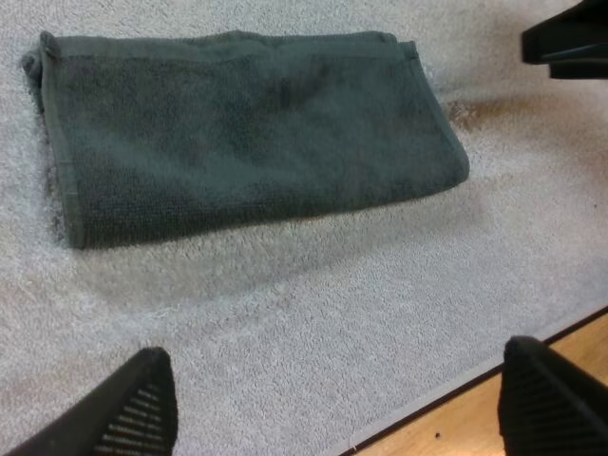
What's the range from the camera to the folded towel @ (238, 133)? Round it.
38 cm
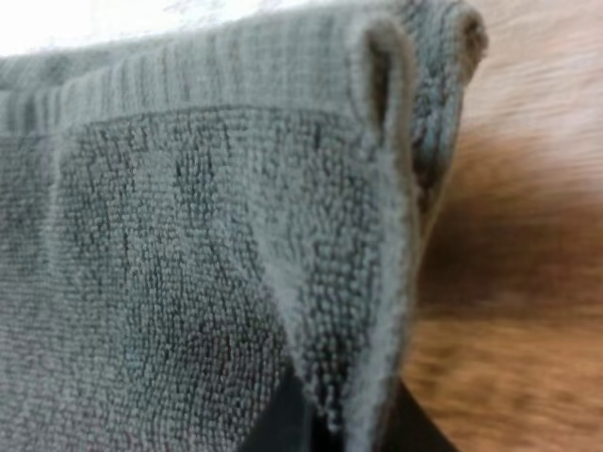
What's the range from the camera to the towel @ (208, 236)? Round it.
14 cm
